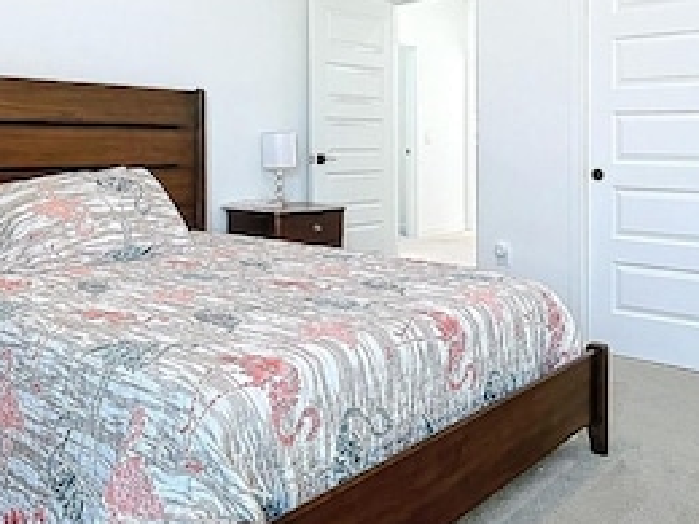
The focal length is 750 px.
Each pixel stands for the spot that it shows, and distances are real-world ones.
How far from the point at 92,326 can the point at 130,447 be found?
45 cm

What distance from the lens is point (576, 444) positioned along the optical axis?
277cm

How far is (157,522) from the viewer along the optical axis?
1.49m

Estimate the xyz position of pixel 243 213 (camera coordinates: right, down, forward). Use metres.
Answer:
(-0.59, -0.30, 4.22)

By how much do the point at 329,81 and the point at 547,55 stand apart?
158cm

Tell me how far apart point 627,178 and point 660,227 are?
275mm

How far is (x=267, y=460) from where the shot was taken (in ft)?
5.04

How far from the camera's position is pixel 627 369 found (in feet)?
12.0

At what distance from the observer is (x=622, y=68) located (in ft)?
11.9

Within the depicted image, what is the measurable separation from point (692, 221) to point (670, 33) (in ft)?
2.94

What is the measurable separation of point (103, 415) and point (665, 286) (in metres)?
2.90

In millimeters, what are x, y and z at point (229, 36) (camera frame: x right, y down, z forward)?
(-708, -1359, 4295)

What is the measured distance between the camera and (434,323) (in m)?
2.01

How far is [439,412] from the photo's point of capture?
1994mm

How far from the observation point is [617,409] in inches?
122

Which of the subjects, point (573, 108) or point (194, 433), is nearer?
point (194, 433)

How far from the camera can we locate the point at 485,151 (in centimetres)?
412

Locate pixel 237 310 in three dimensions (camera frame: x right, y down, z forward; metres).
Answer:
(-0.30, 0.11, 2.04)

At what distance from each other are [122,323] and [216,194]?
255 cm
